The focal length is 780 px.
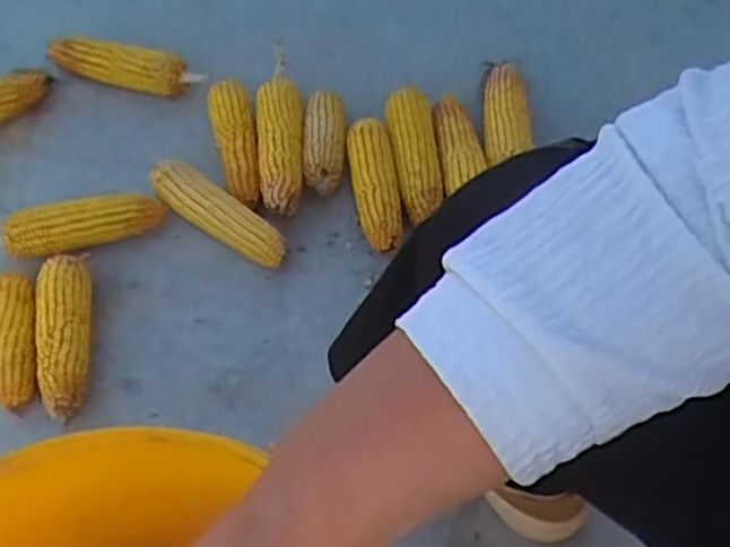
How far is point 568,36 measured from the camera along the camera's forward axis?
3.100ft

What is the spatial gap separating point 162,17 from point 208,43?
75 millimetres

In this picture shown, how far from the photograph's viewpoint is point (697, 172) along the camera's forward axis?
0.258m

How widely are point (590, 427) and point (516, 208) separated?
84 mm

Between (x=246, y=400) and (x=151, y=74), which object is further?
(x=151, y=74)

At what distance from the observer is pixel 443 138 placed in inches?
33.42

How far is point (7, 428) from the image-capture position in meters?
0.763

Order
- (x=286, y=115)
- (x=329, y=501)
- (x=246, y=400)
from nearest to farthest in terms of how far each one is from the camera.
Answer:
(x=329, y=501)
(x=246, y=400)
(x=286, y=115)

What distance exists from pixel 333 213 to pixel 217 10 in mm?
395

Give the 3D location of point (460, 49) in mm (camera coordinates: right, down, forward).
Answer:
(117, -274, 955)

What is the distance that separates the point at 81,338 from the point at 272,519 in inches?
22.41

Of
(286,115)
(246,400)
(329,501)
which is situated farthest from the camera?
(286,115)

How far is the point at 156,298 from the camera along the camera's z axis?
0.814 metres

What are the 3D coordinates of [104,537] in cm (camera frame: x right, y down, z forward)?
(-16.9, 17.1, 50.7)

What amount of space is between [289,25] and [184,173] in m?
0.322

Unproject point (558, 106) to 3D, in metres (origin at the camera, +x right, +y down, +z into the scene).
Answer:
(0.226, -0.195, 0.911)

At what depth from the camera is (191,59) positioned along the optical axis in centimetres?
100.9

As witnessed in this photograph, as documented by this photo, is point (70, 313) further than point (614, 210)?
Yes

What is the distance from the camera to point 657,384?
10.55 inches

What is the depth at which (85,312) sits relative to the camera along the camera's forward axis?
2.562ft

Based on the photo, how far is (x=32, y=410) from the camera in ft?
2.513

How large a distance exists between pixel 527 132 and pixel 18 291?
540 mm

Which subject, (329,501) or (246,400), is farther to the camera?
(246,400)
